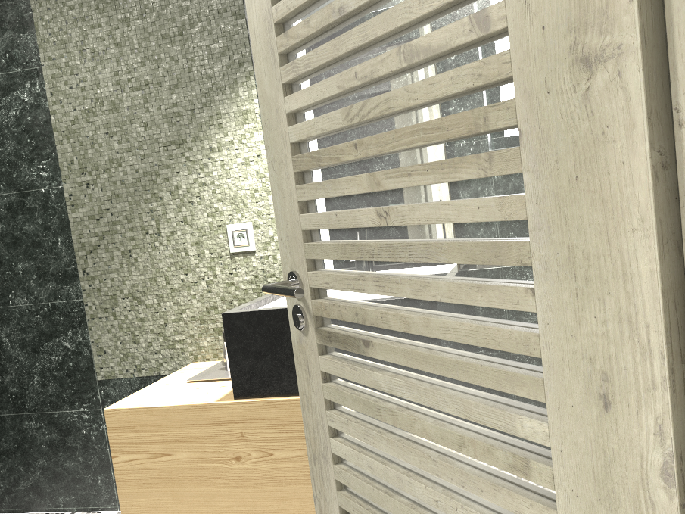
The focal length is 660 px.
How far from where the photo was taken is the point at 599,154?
30.2 inches

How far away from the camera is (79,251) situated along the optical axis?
3356 millimetres

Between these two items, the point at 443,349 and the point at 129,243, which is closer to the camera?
the point at 443,349

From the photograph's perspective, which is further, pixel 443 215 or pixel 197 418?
pixel 197 418

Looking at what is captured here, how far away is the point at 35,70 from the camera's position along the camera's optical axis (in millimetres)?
3306

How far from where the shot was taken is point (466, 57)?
98 centimetres

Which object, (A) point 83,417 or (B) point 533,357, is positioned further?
(A) point 83,417

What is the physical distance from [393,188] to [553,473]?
543mm

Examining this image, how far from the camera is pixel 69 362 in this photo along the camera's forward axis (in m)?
3.45

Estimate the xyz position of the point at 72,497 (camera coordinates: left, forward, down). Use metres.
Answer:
(1.35, 3.54, 1.22)

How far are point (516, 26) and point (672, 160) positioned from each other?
0.91 ft

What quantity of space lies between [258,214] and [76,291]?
1.03 m

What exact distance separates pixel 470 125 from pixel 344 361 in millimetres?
678

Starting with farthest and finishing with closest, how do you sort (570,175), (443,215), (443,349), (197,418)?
(197,418), (443,349), (443,215), (570,175)

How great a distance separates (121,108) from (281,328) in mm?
1460

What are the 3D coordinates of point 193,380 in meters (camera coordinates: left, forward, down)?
(0.61, 2.84, 0.51)

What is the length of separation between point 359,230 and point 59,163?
244 centimetres

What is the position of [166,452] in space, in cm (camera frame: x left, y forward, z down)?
(65, 258, 73)

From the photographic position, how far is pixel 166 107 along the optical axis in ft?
10.2

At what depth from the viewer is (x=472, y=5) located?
95cm

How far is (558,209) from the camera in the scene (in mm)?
839

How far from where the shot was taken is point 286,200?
5.16ft

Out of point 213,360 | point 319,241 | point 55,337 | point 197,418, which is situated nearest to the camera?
point 319,241
